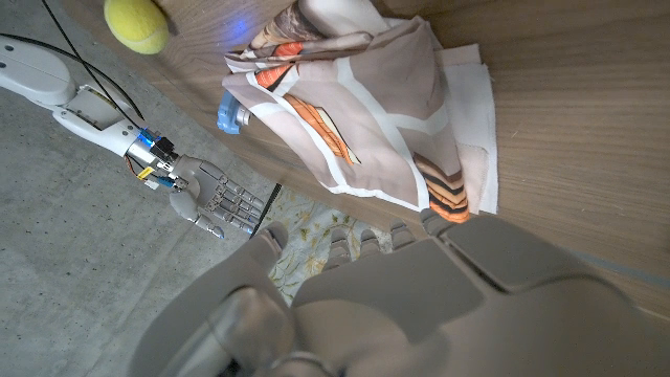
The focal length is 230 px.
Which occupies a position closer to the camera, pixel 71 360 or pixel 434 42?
pixel 434 42

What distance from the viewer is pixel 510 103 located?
17.2 cm

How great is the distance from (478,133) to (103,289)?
119.8 cm

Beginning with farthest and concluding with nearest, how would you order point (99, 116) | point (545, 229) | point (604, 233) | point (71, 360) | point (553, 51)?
1. point (71, 360)
2. point (99, 116)
3. point (545, 229)
4. point (604, 233)
5. point (553, 51)

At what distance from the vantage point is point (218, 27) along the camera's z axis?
1.012ft

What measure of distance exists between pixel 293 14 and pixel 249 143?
0.56 m

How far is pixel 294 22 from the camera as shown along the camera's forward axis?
221mm

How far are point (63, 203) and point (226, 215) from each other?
2.528 feet

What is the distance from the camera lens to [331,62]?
8.43 inches

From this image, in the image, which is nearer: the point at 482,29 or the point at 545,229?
the point at 482,29

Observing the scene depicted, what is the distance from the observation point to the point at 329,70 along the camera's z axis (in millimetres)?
218

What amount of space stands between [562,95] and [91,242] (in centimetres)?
122.5

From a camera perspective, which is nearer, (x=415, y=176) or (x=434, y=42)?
(x=434, y=42)

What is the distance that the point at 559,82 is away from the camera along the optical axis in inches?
5.67

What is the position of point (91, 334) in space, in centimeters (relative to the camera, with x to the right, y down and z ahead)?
(-84.6, 45.5, 82.8)

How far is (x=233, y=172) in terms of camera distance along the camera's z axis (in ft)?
3.67

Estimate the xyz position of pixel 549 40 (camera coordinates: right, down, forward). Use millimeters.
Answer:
(123, -80, 130)

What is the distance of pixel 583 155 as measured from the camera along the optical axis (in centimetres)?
17.4

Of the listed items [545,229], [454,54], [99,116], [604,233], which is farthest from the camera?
[99,116]

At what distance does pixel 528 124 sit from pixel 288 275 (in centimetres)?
76.5

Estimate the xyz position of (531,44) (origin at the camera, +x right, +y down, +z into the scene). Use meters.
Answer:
(0.118, -0.081, 0.136)

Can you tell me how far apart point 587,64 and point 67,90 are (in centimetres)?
63.5

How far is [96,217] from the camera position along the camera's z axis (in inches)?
33.72
